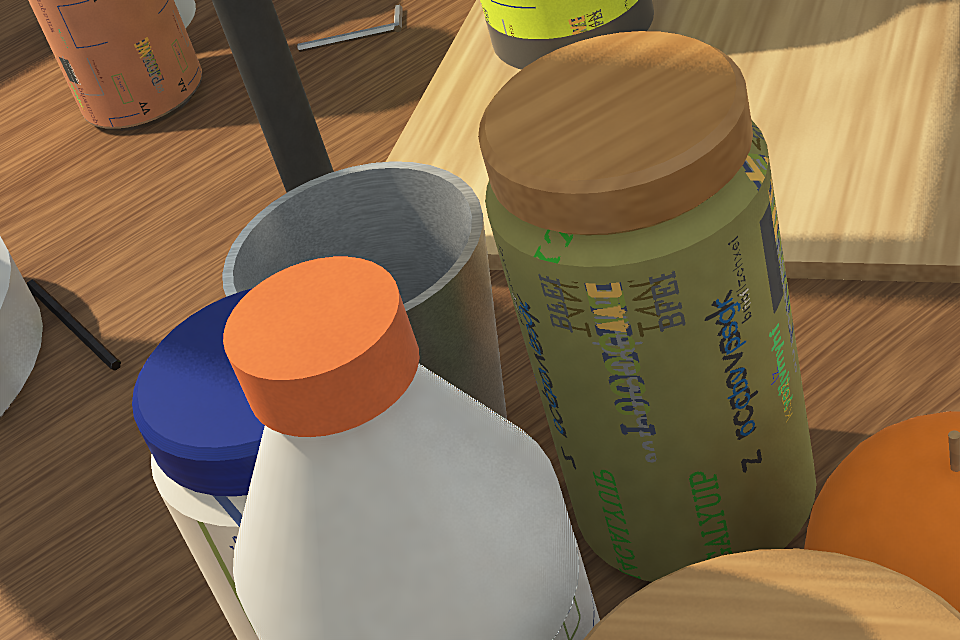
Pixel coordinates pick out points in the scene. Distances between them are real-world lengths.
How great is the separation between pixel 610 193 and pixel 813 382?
0.154m

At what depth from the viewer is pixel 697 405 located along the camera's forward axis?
1.238ft

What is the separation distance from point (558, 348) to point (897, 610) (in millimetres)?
125

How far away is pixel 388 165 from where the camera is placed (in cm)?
46.1

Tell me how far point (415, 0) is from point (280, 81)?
7.85 inches

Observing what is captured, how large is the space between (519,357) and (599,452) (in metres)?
0.116

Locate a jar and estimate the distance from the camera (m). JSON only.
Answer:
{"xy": [652, 297], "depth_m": 0.355}

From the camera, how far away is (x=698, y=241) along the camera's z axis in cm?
34.9

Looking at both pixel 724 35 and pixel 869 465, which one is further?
pixel 724 35

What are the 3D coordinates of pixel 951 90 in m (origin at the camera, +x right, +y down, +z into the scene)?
(0.159, -0.077, 0.547)

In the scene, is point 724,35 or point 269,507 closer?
point 269,507

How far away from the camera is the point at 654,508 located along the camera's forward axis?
0.401m

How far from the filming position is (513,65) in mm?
622

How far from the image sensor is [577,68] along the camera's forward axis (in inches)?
14.72

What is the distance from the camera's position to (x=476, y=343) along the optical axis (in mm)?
439

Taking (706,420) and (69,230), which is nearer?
(706,420)

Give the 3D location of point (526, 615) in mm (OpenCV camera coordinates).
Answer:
(8, 52, 284)

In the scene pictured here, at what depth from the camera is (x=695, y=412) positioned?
37.8 cm
